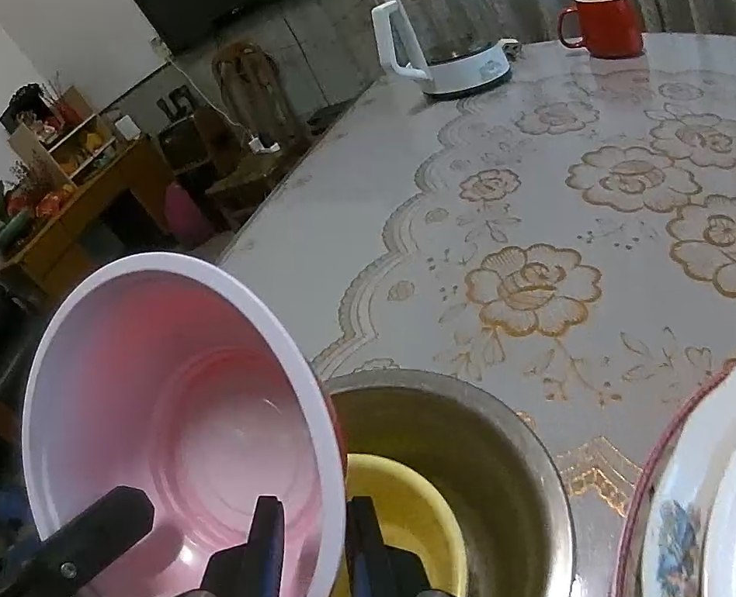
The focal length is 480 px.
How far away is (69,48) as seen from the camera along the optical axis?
2.316 metres

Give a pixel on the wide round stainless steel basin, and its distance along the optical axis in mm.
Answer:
[508, 461], 164 mm

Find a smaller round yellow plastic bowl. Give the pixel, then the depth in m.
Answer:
[421,516], 0.167 m

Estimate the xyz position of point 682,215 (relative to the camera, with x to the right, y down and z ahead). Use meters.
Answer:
(0.227, -0.070, 0.288)

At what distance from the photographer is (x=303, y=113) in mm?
2279

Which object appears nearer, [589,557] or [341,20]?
[589,557]

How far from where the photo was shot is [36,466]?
0.121m

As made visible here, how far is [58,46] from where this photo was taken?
2315 mm

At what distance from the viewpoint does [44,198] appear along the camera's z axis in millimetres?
2391

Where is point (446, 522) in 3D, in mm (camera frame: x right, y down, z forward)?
(30, 78, 154)

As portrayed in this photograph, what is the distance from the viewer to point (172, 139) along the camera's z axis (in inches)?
97.43

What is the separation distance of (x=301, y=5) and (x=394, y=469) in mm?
2193

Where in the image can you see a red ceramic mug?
[603,24]

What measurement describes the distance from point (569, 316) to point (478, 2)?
0.495 meters

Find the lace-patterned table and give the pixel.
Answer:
[553,215]

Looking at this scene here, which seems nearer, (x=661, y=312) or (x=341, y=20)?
(x=661, y=312)

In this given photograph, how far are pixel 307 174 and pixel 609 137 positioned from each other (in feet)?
1.188

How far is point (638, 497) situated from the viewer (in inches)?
5.82

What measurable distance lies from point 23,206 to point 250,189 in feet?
4.899

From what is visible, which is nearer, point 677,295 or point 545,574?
point 545,574

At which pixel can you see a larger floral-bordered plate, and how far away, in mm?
(671,540), 122 mm

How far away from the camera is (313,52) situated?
2.011 metres
